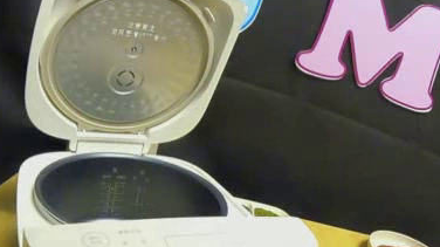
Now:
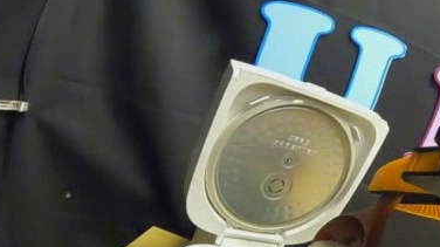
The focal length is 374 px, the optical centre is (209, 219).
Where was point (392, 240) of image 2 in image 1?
[290, 140]
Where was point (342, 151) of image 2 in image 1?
[196, 35]
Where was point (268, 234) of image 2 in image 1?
[128, 134]
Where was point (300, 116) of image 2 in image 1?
[138, 2]
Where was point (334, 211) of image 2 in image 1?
[201, 101]
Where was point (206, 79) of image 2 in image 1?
hidden
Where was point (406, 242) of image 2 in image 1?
[307, 142]
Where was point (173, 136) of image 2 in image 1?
hidden
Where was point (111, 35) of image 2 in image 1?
out of view
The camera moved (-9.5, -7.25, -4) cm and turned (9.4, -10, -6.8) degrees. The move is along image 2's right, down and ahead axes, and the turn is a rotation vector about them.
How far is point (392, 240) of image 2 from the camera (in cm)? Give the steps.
Match in image 1: (290, 140)
Lens distortion: too large to triangulate
Estimated depth ≈ 81.1 cm
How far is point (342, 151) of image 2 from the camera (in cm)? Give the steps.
Match in image 1: (196, 35)
Lens distortion: too large to triangulate
Estimated depth ≈ 46.8 cm
